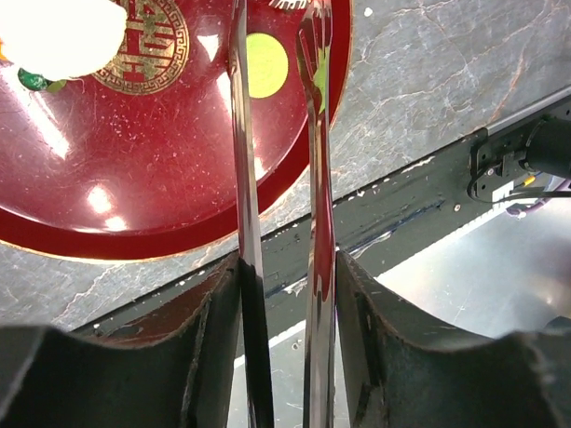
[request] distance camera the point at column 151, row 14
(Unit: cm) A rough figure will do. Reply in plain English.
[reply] Approximately 23 centimetres.
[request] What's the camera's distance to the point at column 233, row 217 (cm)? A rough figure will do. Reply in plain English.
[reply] It's about 30 centimetres away.
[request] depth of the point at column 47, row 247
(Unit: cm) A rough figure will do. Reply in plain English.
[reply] Its depth is about 24 centimetres.
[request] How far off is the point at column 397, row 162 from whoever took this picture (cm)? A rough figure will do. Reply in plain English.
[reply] Around 37 centimetres.
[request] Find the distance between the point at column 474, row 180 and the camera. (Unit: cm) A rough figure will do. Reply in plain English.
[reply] Maybe 40 centimetres.
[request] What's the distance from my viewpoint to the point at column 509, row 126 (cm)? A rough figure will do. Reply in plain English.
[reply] About 41 centimetres.
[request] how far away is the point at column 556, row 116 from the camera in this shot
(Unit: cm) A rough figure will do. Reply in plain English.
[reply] Close to 42 centimetres.
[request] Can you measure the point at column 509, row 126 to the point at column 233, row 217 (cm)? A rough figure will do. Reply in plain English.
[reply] It comes to 34 centimetres.
